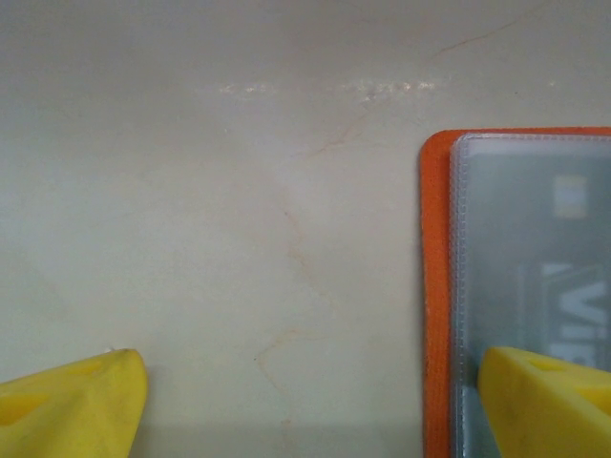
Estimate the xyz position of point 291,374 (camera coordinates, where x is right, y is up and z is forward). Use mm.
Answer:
(-4, -39, 100)

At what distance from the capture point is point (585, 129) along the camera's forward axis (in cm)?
10.5

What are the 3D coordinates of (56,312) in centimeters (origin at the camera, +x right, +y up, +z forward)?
(-6.8, -2.3, 10.2)

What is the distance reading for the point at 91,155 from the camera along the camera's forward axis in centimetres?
10.7

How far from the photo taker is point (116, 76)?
11.0 cm

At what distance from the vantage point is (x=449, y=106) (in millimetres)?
108

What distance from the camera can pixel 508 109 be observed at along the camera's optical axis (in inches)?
4.25

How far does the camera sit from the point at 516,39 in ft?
0.36

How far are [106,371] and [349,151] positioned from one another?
0.265 ft

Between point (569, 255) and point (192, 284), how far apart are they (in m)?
0.10

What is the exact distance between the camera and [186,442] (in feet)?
0.32

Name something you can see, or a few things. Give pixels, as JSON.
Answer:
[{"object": "greyish clear sleeve", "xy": [535, 219]}]

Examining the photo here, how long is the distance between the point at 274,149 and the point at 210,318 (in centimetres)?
5.0

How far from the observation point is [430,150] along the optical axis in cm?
10.6

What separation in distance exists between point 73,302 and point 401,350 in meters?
0.09
